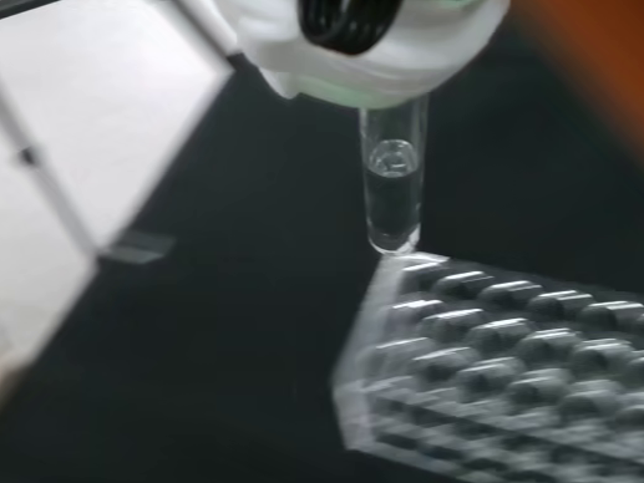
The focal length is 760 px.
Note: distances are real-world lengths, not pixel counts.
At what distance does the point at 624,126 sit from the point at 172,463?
0.412 m

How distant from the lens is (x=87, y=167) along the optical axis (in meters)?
1.895

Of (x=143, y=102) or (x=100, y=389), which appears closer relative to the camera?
(x=100, y=389)

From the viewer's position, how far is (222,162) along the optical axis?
63.4 centimetres

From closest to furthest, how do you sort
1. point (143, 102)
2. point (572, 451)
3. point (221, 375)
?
1. point (572, 451)
2. point (221, 375)
3. point (143, 102)

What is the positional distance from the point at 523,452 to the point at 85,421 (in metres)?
0.272

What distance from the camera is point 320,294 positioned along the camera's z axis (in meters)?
0.531

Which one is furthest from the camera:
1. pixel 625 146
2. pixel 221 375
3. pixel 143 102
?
pixel 143 102

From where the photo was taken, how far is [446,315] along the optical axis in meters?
0.473

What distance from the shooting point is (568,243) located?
0.527m

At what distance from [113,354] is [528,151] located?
342mm

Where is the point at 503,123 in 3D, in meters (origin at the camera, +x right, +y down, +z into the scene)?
(0.145, -0.094, 0.613)

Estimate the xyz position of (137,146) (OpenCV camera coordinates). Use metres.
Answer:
(-0.468, -0.243, 1.921)

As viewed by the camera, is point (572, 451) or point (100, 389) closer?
point (572, 451)

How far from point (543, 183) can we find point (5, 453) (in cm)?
41.3

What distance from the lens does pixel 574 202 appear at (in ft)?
1.804

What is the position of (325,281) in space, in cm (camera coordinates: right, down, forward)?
(0.3, 2.9, 53.7)

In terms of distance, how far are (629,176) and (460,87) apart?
0.162 meters

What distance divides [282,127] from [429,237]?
17.9cm

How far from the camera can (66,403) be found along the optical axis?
50.3 centimetres

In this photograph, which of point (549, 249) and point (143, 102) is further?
point (143, 102)

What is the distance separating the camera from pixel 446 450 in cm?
43.7

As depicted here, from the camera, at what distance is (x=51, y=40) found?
7.549ft
